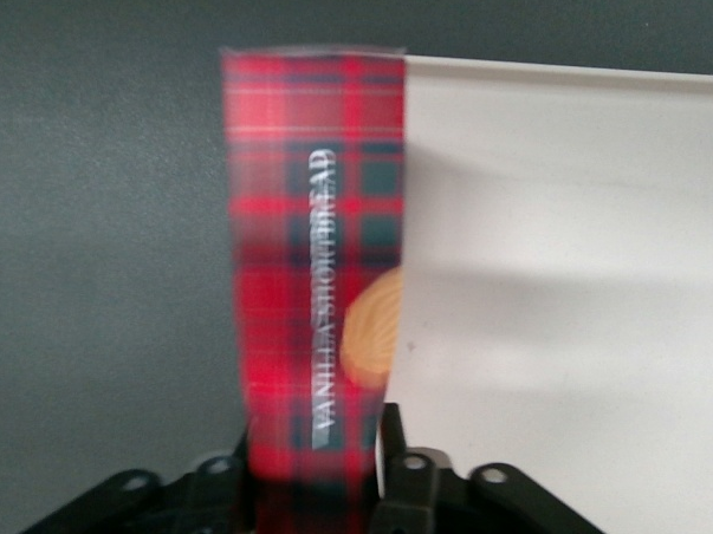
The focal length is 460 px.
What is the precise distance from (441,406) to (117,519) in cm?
16.0

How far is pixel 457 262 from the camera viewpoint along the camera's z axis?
222 millimetres

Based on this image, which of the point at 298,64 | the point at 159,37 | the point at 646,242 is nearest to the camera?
the point at 298,64

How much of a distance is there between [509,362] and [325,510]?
0.475 feet

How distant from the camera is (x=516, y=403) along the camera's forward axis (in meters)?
0.229

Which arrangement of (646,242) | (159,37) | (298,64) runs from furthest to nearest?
(646,242)
(159,37)
(298,64)

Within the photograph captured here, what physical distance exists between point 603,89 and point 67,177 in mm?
253

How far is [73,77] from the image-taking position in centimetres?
20.4

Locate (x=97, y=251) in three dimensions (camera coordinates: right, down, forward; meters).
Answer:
(-0.119, -0.007, 0.211)

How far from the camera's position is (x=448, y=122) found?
0.710 ft

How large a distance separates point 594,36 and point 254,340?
217 mm

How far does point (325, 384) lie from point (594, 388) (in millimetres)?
183

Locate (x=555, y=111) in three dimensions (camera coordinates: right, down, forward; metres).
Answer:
(0.095, -0.074, 0.218)

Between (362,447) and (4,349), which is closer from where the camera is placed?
(362,447)

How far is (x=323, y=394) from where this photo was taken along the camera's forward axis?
0.106 m

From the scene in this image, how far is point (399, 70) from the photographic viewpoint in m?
0.098

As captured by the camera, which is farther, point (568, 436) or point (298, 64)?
point (568, 436)

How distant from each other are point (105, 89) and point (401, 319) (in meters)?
0.171

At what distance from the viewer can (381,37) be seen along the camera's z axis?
8.31 inches

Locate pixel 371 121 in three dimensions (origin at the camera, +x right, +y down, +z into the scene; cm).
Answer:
(0.3, -3.1, 9.9)

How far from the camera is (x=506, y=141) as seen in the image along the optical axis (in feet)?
0.717

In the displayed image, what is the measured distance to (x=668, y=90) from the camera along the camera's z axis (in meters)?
0.220

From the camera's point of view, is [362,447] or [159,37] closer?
[362,447]
